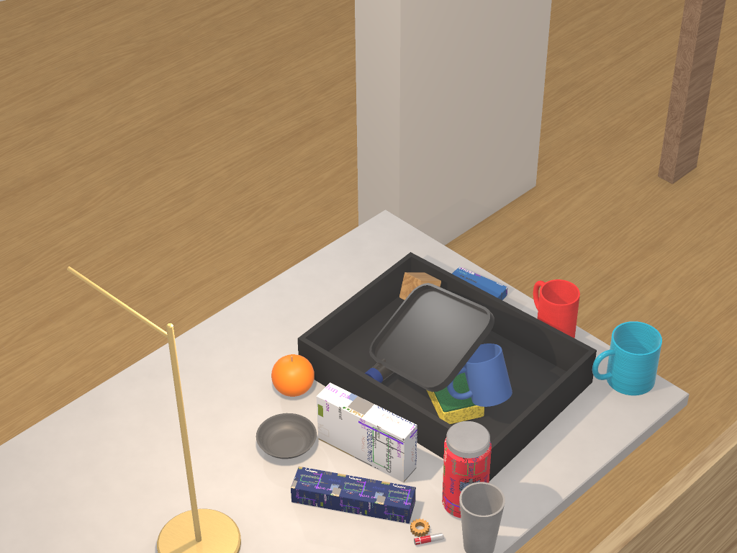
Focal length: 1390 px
Query: Tell me how far into the scene the spot at pixel [635, 266] sits, measured from the camera.
Result: 3.97 metres
Query: Compute the depth of the battery at [428, 538] in camera coordinates.
Result: 2.10 metres
Query: I want to know how far the mug at [631, 358] is from the camera.
Result: 2.28 metres
Query: Let me know the depth of the jar at [464, 461].
Result: 2.05 metres
